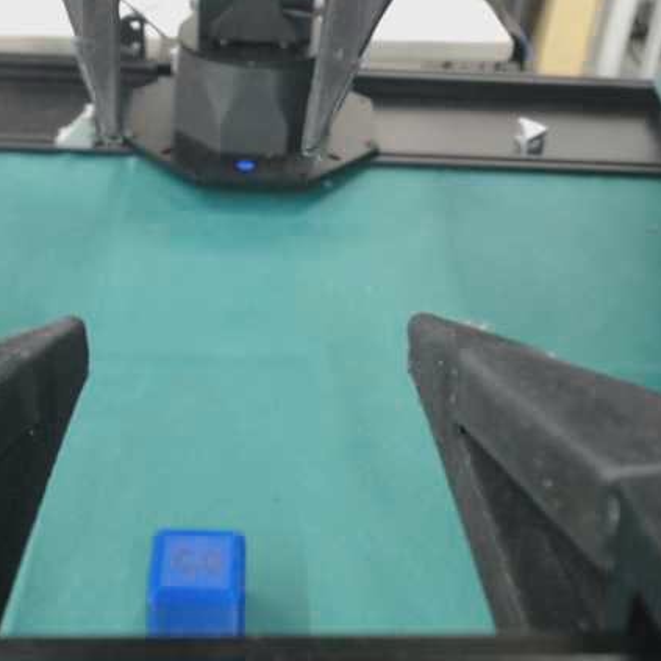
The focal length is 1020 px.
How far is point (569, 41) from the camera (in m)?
1.918
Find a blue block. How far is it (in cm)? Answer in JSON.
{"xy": [199, 566], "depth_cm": 41.4}
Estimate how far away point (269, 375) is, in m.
0.573
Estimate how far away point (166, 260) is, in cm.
65.7
